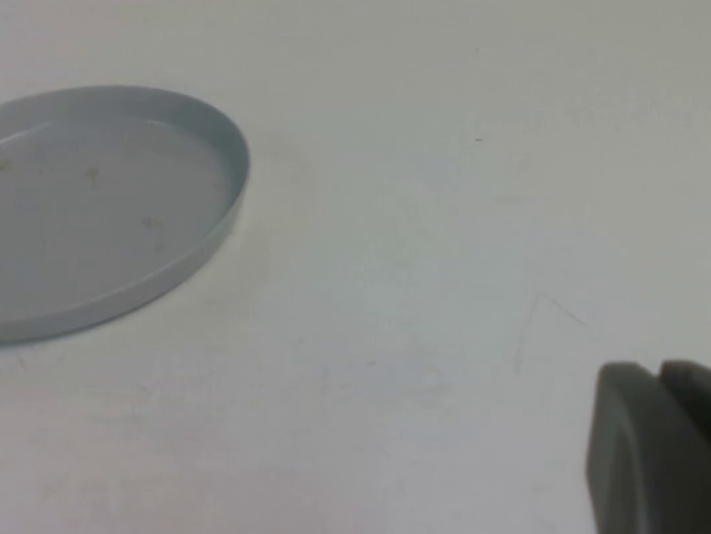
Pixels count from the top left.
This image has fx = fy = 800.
<question>Quick one: how much further out is the point at [33, 12] than the point at [621, 54]?</question>
<answer>95 millimetres</answer>
<question>Quick one: how much further out is the point at [699, 217] than the point at [547, 395]?</question>
<answer>74 millimetres</answer>
<question>Quick one: how much further out is the point at [611, 74] than the point at [69, 210]?</question>
<answer>78 millimetres</answer>
<question>Would you say the point at [178, 57] lies more than 800 millimetres from where the camera is? Write 1 for yes and 0 for no.</question>
<answer>0</answer>
<question>how far away is the point at [699, 217] from the point at [178, 57]</question>
<answer>331 millimetres</answer>
